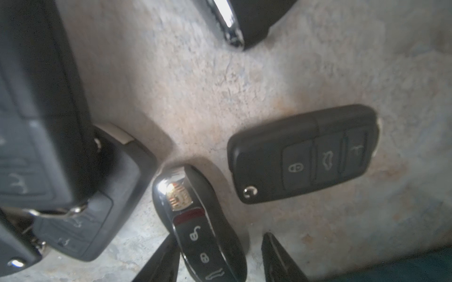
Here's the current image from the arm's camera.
Split the photo with one vertical cut so the flip key at x=303, y=153 and the car key at x=200, y=219 land in different parts: is the flip key at x=303, y=153 in the left or right part? -> Right
In the horizontal range covered by the car key at x=200, y=219 and the flip key at x=303, y=153, is the flip key at x=303, y=153 at the left or right end? -> Right
